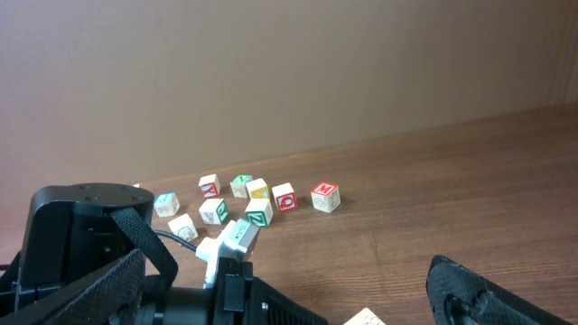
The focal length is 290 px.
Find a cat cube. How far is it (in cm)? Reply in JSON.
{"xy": [326, 199], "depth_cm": 41.9}
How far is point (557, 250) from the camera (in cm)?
29.2
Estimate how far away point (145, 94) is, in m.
0.593
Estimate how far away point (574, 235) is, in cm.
30.4
